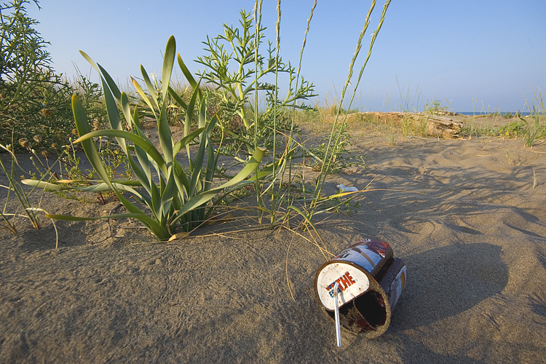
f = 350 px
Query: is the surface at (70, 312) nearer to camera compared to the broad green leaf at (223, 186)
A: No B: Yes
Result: B
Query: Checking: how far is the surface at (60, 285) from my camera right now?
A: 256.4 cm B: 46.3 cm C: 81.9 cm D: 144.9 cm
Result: B
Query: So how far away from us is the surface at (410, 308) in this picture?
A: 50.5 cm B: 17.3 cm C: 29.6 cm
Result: A
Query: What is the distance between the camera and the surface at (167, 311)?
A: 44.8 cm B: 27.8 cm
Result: A
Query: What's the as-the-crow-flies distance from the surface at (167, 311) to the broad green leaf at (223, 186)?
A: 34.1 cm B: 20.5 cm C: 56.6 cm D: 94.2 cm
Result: B
